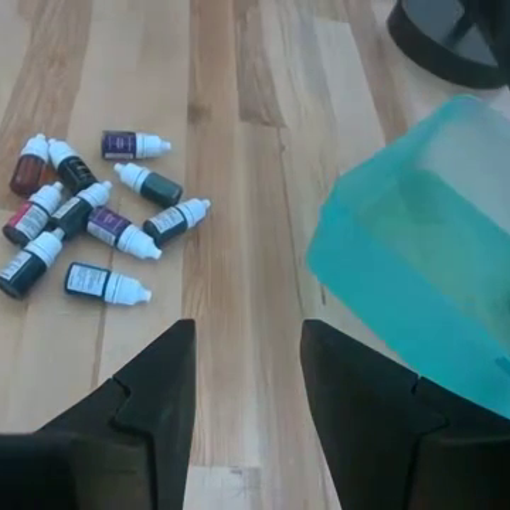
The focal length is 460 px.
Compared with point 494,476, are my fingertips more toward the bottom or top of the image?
top
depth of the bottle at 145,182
30.3 cm
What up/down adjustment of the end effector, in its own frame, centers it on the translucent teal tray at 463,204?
down: 3.6 cm
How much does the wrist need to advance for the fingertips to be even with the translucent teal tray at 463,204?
27.2 cm
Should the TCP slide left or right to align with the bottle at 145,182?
left
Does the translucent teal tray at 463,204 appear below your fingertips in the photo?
no
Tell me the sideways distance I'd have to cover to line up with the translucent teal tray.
right: 20.1 cm
